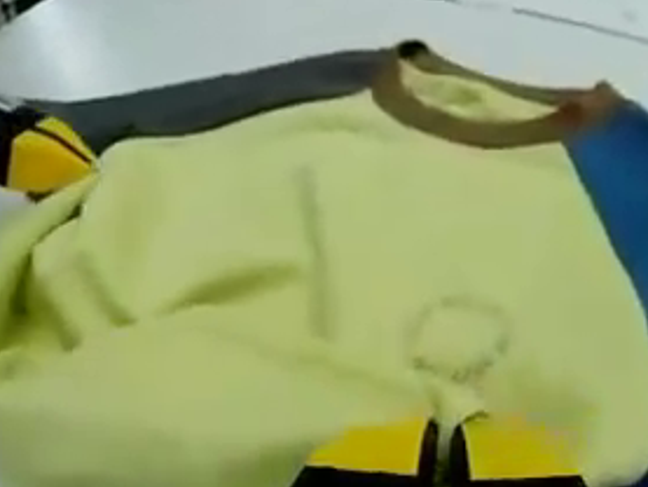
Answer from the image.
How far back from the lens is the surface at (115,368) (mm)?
The depth is 147 millimetres.
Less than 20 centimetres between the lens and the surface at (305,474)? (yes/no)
Yes
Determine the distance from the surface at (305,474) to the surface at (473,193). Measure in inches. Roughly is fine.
Somewhere around 5 inches.
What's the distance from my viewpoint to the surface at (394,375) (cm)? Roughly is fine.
Maybe 14 centimetres.
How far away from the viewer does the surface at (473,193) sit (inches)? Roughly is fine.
Roughly 7 inches from the viewpoint.
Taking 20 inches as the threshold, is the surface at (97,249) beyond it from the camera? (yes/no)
No
